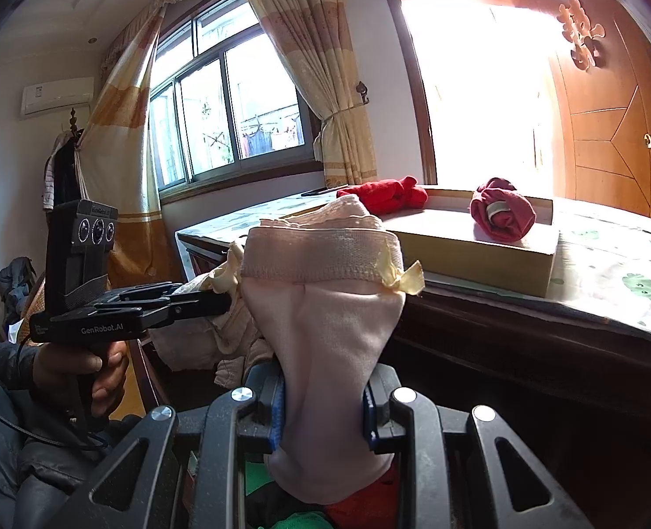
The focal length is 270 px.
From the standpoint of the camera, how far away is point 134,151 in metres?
1.46

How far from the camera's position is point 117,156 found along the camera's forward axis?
139.9cm

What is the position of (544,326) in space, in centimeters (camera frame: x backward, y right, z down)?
(-11.5, 12.5, 3.3)

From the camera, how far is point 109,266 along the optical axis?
5.165 ft

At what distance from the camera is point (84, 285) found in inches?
6.31

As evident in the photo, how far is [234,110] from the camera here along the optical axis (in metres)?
1.54

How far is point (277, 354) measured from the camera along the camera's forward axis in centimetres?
9.1

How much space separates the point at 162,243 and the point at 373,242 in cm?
213.7

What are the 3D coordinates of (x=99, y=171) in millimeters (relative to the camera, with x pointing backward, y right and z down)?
(-1343, -1573, -677)

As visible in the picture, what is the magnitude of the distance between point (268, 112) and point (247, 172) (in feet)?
1.36

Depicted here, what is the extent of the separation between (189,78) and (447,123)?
1854 millimetres

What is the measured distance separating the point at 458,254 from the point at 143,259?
209.6cm

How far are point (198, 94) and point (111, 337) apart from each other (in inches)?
83.00

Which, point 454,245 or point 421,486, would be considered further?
point 454,245

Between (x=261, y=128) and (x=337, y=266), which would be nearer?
(x=337, y=266)

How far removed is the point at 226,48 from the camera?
1322 millimetres

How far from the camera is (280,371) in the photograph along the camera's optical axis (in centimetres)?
9.2

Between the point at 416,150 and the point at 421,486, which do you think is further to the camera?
the point at 416,150

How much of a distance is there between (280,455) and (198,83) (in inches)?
88.07

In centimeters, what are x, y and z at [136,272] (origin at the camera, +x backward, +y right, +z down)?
(-168.8, -141.2, 4.6)

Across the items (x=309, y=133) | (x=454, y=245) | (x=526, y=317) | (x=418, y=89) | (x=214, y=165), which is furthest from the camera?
(x=214, y=165)

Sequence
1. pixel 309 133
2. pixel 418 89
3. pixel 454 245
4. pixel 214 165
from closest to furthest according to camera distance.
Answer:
pixel 454 245 → pixel 418 89 → pixel 309 133 → pixel 214 165

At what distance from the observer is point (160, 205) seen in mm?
1924
